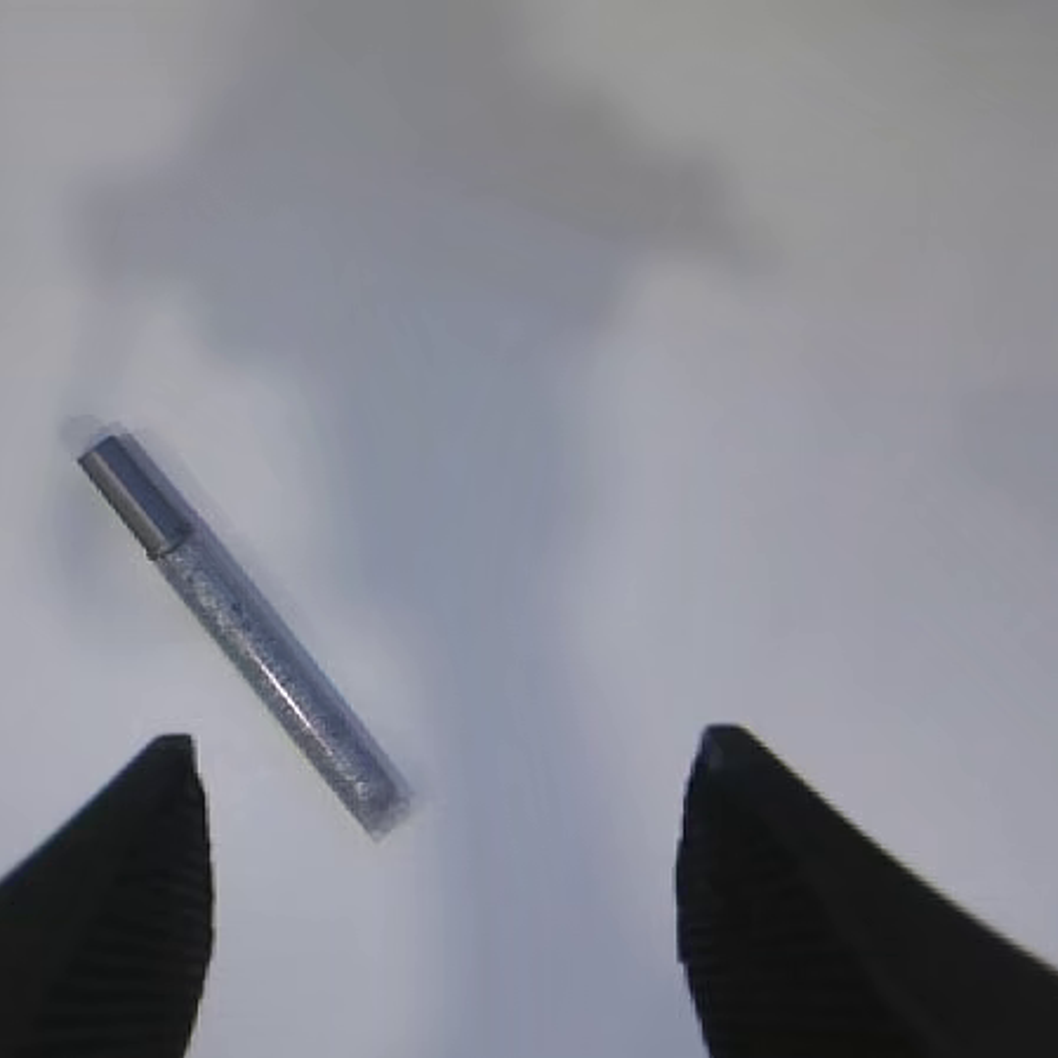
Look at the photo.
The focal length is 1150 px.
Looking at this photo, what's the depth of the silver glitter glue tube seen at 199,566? ~30.1 centimeters
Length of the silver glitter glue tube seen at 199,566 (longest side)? ~12.9 centimeters
